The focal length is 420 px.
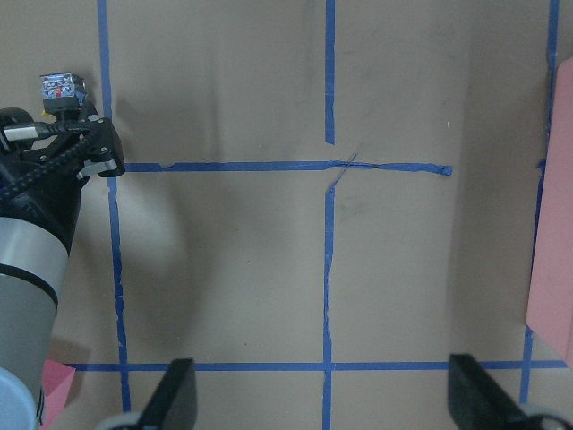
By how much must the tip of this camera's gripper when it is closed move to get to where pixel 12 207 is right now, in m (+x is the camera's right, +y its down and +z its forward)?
(-0.205, -0.064, 0.130)

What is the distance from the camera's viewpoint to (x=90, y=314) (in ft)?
1.59

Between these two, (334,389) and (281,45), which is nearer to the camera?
(281,45)

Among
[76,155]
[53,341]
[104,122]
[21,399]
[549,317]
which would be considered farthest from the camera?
[53,341]

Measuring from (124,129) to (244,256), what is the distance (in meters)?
0.19

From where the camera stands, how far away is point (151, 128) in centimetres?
45.3

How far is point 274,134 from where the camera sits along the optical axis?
1.486 feet

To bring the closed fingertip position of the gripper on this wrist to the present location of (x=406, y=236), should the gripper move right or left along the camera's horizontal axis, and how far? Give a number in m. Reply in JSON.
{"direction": "right", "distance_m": 0.121}

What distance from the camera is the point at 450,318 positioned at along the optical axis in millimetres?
482

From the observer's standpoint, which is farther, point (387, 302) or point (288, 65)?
point (387, 302)

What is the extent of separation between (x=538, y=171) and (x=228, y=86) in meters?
0.35

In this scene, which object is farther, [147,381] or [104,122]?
[147,381]

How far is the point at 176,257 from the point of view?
475 millimetres

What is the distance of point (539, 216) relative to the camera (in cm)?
46.1

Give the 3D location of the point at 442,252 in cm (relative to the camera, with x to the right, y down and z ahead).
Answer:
(17.6, 4.0, 47.0)

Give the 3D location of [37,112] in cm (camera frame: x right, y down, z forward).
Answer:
(-27.4, -11.4, 45.3)

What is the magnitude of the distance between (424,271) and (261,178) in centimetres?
21.3

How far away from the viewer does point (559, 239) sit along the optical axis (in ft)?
1.38

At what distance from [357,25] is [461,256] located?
27.8 centimetres

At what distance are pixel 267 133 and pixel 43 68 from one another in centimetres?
25.0

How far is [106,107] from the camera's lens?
1.478ft

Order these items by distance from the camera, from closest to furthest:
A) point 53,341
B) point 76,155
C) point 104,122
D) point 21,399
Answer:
point 21,399, point 76,155, point 104,122, point 53,341

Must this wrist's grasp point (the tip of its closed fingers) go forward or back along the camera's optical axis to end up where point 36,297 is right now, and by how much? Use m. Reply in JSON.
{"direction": "forward", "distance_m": 0.100}

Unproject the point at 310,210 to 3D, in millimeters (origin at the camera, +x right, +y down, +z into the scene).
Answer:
(25, -6, 465)

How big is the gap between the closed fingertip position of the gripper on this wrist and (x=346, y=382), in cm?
36.8

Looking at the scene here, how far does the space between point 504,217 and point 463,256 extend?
0.06 meters

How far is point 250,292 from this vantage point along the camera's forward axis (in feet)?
1.57
